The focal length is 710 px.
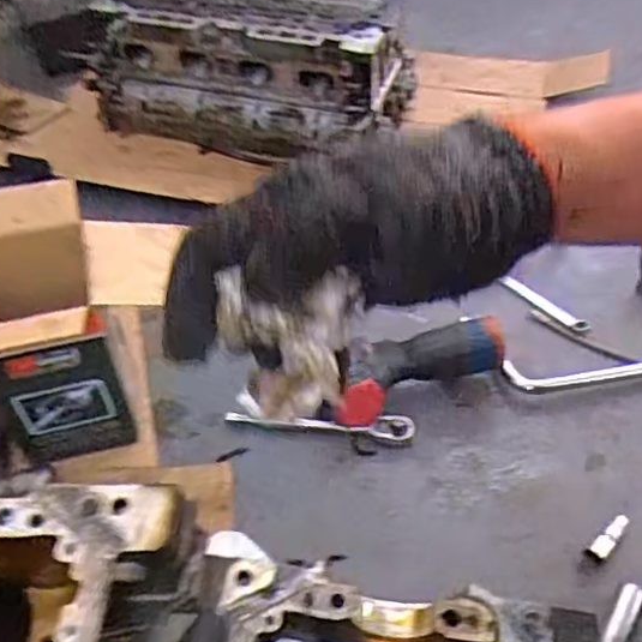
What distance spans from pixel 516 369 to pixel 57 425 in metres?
0.481

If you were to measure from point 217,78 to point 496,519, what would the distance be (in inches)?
28.97

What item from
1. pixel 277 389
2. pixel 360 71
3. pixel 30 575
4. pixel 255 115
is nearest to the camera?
pixel 277 389

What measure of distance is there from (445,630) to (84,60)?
0.980 metres

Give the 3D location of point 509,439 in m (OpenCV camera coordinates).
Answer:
(0.197, 0.124, 0.739)

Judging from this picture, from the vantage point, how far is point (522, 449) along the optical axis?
729mm

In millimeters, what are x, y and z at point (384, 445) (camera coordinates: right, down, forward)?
(65, 127, 723)

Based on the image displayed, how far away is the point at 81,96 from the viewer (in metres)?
1.144

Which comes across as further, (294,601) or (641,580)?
(641,580)

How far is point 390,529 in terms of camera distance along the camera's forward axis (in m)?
0.671

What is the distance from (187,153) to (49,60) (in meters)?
0.295

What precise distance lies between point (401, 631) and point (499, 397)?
1.007 feet

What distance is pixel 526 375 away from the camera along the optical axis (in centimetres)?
77.4

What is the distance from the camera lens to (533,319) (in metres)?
0.825

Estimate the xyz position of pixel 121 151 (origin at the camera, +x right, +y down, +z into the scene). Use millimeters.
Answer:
(-310, -263, 1119)

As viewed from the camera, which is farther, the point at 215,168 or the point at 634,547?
the point at 215,168

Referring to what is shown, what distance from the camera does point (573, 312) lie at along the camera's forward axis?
0.820 m

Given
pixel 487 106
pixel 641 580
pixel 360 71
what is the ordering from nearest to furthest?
pixel 641 580, pixel 360 71, pixel 487 106

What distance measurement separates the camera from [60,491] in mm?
451

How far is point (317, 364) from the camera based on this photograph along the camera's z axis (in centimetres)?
29.4

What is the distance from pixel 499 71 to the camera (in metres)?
1.177

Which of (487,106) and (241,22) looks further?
(487,106)

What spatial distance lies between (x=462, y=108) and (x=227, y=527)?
0.822m
